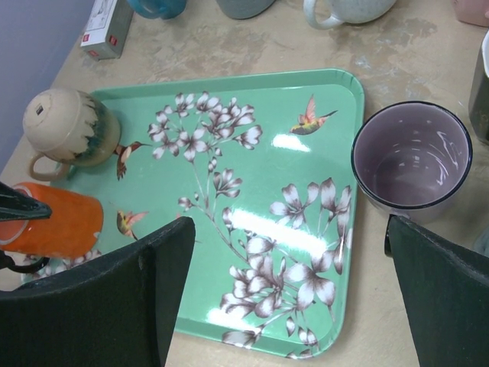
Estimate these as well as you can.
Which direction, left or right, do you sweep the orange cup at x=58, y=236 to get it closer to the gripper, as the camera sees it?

right

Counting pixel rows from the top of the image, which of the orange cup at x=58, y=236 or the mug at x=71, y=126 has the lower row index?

the mug

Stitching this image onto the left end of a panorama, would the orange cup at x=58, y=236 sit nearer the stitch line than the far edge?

no

